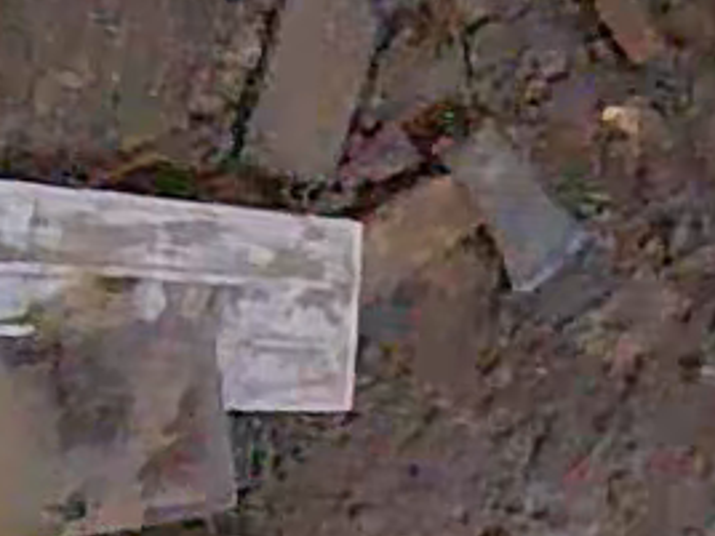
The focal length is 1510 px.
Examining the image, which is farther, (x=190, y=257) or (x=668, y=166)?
(x=668, y=166)

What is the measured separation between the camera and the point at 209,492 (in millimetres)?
690

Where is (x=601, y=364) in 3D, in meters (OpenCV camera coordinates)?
(0.121, 0.048, 0.755)

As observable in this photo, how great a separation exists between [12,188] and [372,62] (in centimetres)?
17.8

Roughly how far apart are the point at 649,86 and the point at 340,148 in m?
0.156

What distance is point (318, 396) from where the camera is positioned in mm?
670

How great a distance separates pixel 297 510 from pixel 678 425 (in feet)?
0.655

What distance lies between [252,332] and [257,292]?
18 mm

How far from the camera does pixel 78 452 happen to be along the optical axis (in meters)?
0.671

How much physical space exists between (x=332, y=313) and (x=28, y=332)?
13.6cm

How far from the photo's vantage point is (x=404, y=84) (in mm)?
720

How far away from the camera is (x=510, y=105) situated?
0.733 meters

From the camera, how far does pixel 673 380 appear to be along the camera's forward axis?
0.763 meters

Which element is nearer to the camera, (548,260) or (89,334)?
(89,334)

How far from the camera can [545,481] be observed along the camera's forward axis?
2.481 ft

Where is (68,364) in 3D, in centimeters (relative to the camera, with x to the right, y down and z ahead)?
(-13.0, 4.3, 67.3)

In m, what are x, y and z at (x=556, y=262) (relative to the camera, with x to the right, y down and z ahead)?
(0.097, -0.003, 0.746)

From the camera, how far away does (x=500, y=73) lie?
0.732m

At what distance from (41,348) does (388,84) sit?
0.668 feet

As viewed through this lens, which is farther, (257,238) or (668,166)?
(668,166)

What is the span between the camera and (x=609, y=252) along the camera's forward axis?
750 mm
